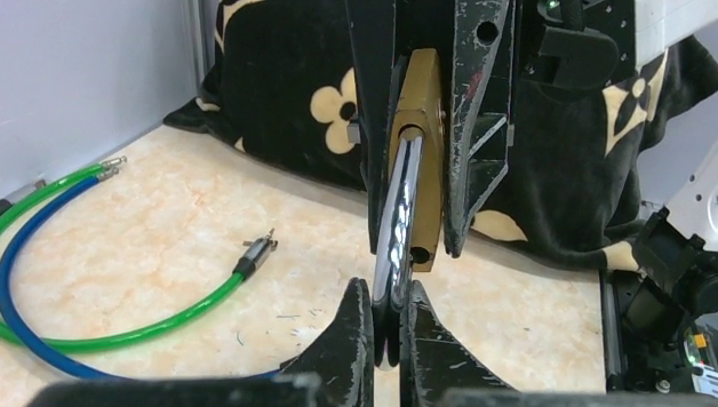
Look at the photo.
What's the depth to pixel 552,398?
I'd estimate 33 millimeters.
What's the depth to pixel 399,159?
I'd estimate 142 millimeters.
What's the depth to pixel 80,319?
I'd estimate 492 millimeters.
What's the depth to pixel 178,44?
I'd estimate 872 millimeters.
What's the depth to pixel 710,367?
I'd estimate 500 millimeters.
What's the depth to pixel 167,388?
I'd estimate 35 millimeters.
